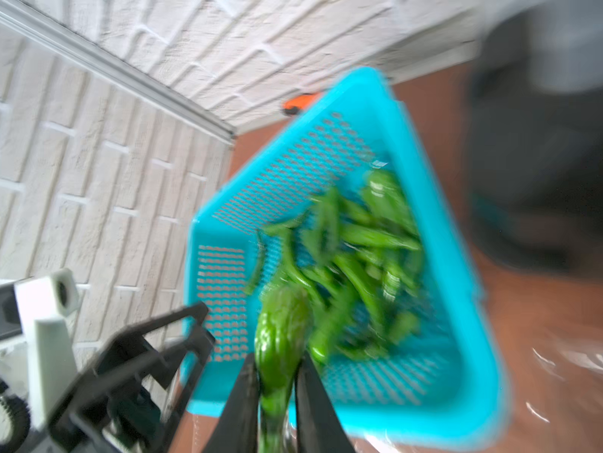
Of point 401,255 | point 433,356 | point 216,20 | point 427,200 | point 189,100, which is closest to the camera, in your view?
point 427,200

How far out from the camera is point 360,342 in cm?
26.3

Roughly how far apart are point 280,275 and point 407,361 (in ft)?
0.606

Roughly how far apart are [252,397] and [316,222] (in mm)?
266

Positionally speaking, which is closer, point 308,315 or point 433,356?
point 308,315

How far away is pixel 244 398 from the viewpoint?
0.231ft

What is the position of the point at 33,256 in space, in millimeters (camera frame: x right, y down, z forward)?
(-476, 49, 414)

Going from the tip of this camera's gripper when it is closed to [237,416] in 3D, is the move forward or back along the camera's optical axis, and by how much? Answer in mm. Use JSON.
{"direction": "back", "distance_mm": 31}

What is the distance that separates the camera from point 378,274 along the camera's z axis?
0.256 m

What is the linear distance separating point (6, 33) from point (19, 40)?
0.015 metres

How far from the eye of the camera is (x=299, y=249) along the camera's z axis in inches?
14.44

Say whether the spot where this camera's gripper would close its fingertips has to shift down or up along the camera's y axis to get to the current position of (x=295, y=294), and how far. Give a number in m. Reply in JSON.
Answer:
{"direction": "up", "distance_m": 0.031}

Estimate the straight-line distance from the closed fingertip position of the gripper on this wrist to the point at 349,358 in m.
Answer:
0.196

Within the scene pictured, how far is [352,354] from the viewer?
25.8 cm

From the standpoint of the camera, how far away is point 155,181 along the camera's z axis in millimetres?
559

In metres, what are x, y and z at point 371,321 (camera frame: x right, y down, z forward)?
(0.069, 0.089, 0.262)

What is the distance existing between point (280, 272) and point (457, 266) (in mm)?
244

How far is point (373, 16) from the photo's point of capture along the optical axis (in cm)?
28.8

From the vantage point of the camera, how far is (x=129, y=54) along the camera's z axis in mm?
451

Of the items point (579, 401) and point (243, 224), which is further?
point (243, 224)

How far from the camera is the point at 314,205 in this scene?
14.08 inches

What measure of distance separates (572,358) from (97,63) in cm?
72.9

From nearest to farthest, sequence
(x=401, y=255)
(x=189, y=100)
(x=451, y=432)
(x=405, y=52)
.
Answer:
(x=451, y=432)
(x=401, y=255)
(x=405, y=52)
(x=189, y=100)

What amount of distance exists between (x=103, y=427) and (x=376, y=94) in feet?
0.981

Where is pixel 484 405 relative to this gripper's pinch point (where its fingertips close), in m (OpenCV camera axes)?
(0.093, 0.030, 0.033)

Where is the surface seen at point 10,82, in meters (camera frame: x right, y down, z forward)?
(-0.479, -0.220, 0.380)

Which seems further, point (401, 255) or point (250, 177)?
point (250, 177)
